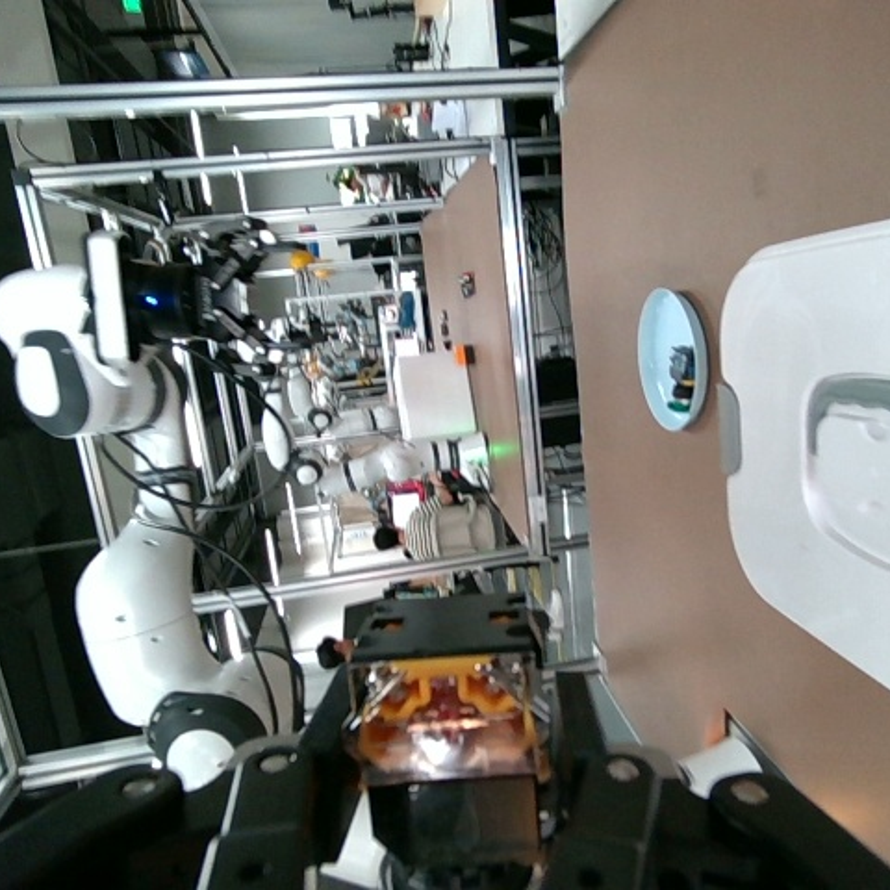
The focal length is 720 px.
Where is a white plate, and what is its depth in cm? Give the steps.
Location: (670, 323)
Opposite edges: (673, 292), (673, 431)
Apparent size = 431 - 292 = 139 px
True size ≈ 17.9 cm
Depth = focal length × true size / apparent size = 720 × 17.9 / 139 = 92.7 cm
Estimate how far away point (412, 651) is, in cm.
13.1
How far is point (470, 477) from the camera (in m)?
2.716
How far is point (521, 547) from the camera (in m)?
2.152
